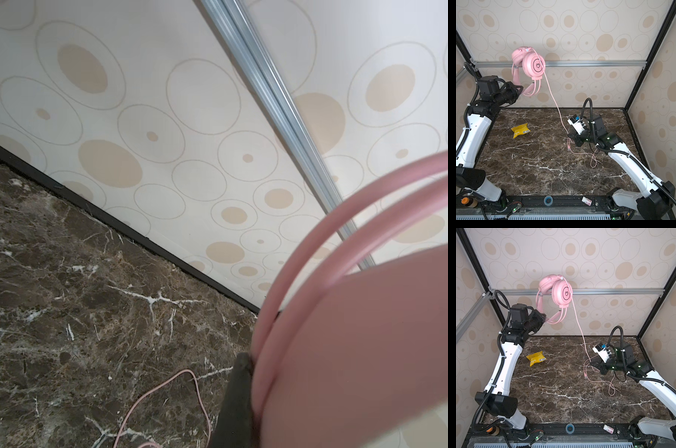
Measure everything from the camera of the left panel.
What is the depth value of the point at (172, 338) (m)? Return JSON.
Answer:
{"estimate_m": 0.596}
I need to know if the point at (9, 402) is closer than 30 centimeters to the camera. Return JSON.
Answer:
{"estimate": false}
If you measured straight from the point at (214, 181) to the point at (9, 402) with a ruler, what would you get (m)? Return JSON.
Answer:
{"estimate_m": 0.413}
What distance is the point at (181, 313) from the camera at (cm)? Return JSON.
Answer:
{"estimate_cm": 63.5}
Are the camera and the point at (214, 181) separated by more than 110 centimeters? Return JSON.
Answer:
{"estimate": false}
